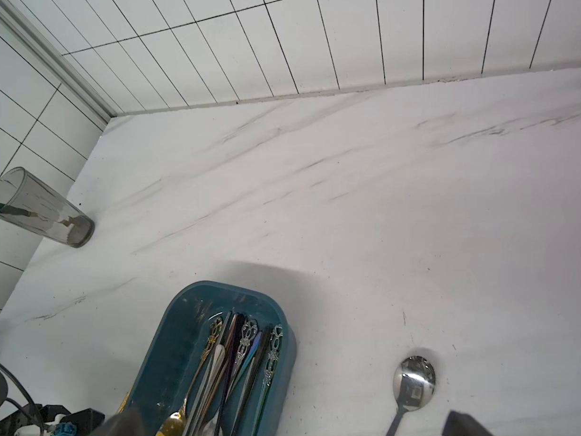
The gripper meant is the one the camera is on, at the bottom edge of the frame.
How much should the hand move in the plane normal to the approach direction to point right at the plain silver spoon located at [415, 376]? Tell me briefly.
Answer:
The gripper should go 11.4 cm right and 14.1 cm down.
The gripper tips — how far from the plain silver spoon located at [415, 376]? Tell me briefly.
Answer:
Something like 23.7 cm.
